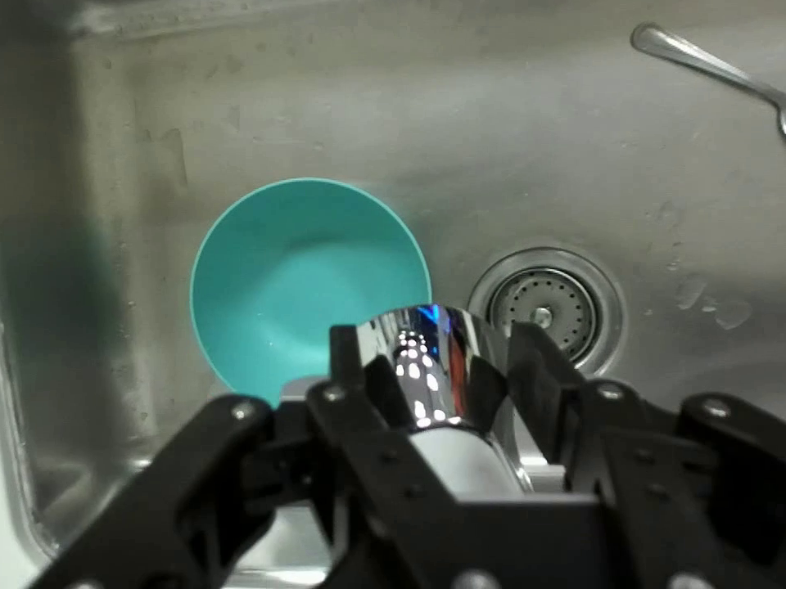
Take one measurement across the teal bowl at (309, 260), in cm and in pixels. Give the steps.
Real size ≈ 16.5 cm
Edge pixels: (200, 344), (390, 211)
Size in the image = √((390 - 200)² + (344 - 211)²) = 232 px
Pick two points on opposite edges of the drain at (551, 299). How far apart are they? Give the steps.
Real size ≈ 10.7 cm
Edge pixels: (489, 269), (619, 332)
Size in the image = √((619 - 489)² + (332 - 269)²) = 144 px
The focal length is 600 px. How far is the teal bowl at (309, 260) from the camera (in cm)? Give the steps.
Depth = focal length · real size / size in the image = 600 · 16.5 / 232 = 42.7 cm
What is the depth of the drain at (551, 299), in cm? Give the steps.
Depth = focal length · real size / size in the image = 600 · 10.7 / 144 = 44.6 cm
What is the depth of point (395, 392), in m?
0.162
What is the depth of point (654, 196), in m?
0.432
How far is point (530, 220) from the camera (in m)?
0.450
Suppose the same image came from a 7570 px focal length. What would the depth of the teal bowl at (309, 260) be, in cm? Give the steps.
Depth = focal length · real size / size in the image = 7570 · 16.5 / 232 = 538.4 cm
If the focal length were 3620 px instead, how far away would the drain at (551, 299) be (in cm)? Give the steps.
Depth = focal length · real size / size in the image = 3620 · 10.7 / 144 = 269.0 cm
